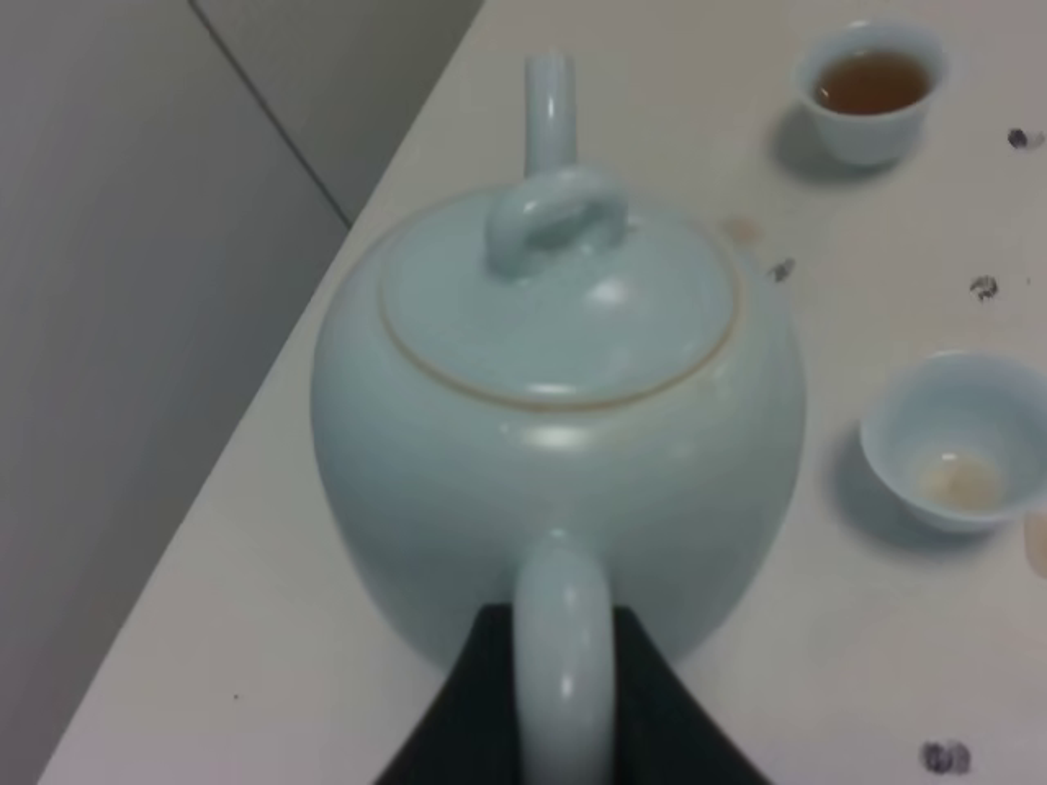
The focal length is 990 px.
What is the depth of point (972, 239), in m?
0.37
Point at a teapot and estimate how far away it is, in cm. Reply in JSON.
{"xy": [558, 372], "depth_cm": 12.4}
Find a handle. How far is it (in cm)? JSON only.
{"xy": [561, 605], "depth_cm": 9.6}
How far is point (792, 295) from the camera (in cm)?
38.0
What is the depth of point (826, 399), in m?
0.35
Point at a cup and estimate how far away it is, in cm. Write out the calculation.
Location: (862, 139)
Endpoints: (814, 121), (944, 56)
Apparent span = sqrt((944 - 814)^2 + (121 - 56)^2) = 145 px
True span ≈ 5.5 cm
Distance = focal length * true span / apparent span = 990 * 5.5 / 145 = 37.6 cm
